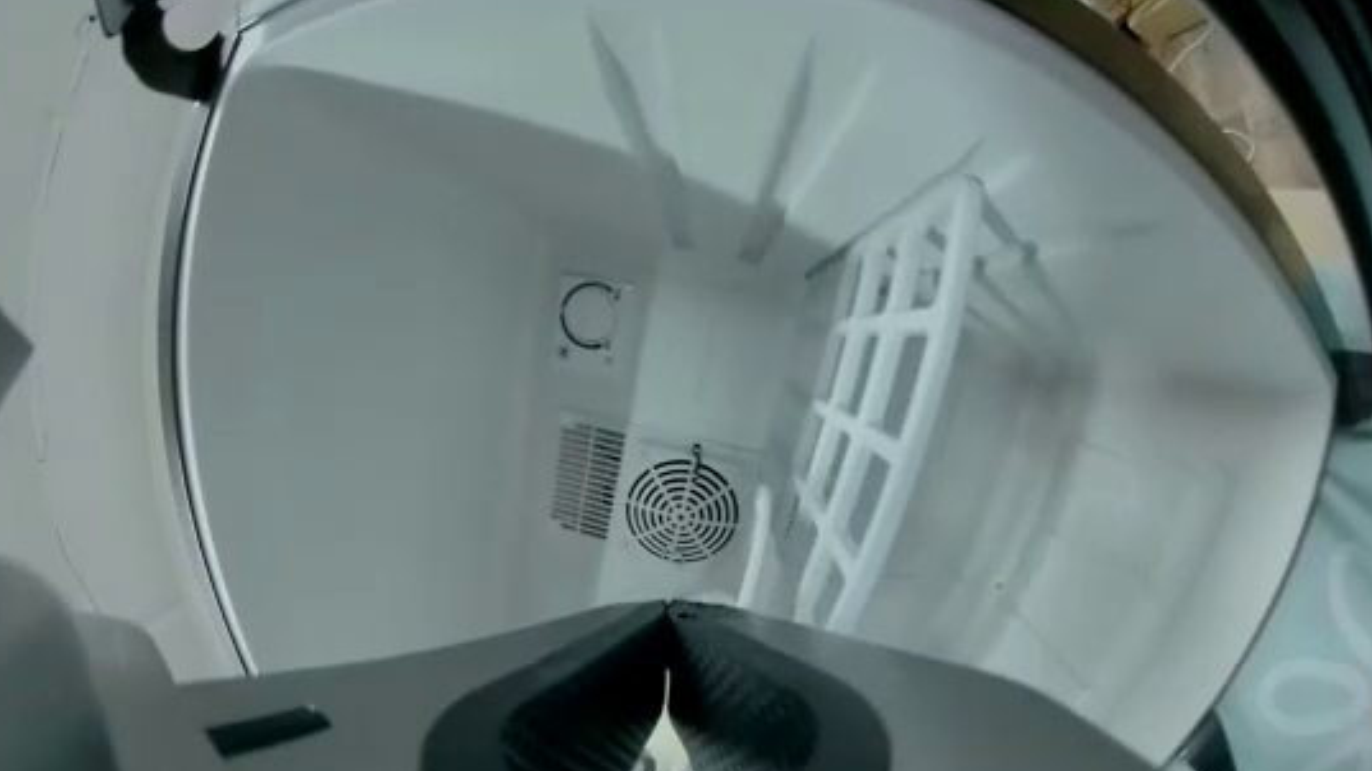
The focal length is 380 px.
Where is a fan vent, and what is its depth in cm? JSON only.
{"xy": [680, 509], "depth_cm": 26.4}
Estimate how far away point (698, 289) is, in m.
0.239
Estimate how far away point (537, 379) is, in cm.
26.5
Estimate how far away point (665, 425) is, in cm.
26.0
